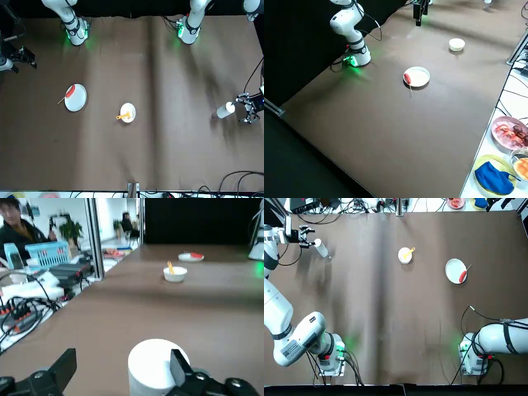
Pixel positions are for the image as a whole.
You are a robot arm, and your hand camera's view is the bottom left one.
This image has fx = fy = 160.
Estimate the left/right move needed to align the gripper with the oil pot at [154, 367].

29 mm to the right

